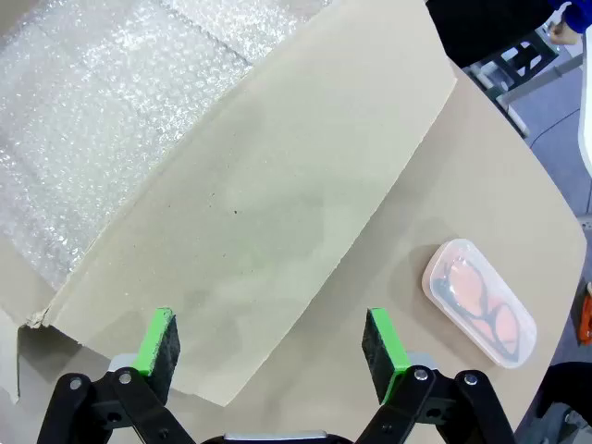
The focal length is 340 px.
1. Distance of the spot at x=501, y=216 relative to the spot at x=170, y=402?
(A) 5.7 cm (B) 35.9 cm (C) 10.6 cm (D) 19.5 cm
B
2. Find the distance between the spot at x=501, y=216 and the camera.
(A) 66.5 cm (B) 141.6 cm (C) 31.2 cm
C
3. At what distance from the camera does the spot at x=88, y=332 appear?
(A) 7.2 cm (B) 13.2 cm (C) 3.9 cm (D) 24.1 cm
B
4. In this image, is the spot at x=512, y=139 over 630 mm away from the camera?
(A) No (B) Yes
A
